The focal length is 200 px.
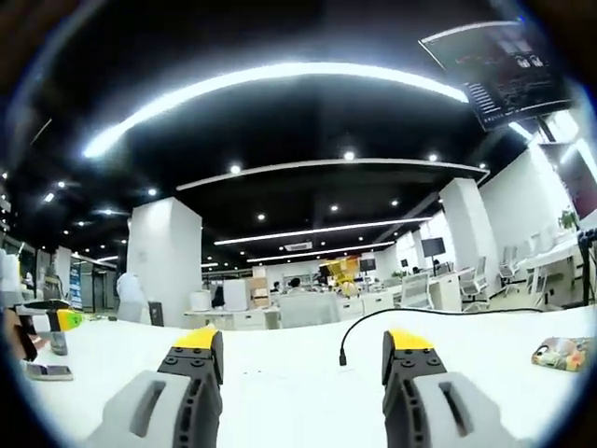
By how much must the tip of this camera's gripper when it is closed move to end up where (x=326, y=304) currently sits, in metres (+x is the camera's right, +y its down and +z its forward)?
(0.185, 0.472, 1.367)

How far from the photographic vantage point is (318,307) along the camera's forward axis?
4.891ft

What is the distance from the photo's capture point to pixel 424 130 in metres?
2.326

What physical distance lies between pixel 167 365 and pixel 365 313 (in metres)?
2.477

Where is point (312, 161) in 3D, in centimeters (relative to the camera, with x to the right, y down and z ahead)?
(16.2, -114.9, 278.8)

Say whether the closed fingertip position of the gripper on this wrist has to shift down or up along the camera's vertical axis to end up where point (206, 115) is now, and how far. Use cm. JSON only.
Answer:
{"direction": "up", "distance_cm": 159.0}

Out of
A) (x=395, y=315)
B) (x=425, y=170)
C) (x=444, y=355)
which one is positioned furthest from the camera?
(x=425, y=170)

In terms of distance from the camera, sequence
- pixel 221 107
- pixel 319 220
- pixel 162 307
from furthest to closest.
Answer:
pixel 319 220 > pixel 162 307 > pixel 221 107

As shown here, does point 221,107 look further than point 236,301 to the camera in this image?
No

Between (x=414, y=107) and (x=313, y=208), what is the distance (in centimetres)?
326.6

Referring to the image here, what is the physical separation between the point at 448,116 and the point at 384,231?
12.924 feet

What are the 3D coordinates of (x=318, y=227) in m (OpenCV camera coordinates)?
(0.475, -0.312, 5.704)

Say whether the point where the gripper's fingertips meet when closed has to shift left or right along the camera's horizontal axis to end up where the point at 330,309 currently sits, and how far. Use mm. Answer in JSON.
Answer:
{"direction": "right", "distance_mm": 213}

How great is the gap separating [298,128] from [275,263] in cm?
396.1

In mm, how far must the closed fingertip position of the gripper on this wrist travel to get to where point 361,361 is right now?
391

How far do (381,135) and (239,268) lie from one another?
4.997 meters

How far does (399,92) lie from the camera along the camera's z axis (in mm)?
1750

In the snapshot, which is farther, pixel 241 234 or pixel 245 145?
pixel 241 234

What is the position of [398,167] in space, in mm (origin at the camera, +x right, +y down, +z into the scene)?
(1864, -1362, 3315)

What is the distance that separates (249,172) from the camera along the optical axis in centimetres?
274.5

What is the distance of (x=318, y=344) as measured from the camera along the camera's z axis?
2.021 feet

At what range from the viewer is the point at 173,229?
266.2 centimetres

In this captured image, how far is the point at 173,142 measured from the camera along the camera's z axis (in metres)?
2.153

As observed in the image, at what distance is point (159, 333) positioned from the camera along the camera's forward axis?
0.774m

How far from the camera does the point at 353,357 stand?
17.50 inches

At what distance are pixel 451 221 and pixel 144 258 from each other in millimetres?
5953

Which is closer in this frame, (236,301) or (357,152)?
(236,301)
